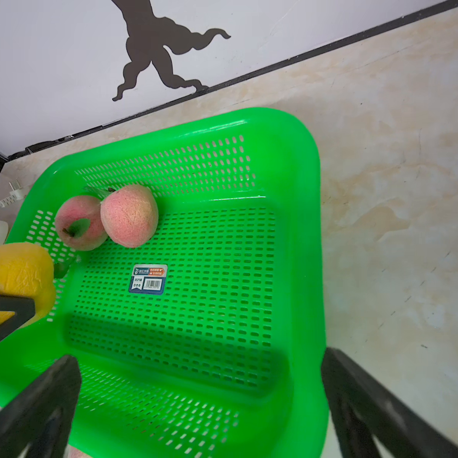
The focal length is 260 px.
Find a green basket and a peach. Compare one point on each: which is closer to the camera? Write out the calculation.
Green basket: pixel (199, 361), depth ≈ 26.3 cm
Peach: pixel (128, 205), depth ≈ 30.9 cm
Comparison: 26.3 < 30.9
Answer: green basket
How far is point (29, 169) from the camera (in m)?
0.625
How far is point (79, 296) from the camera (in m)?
0.371
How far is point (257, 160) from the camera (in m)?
0.269
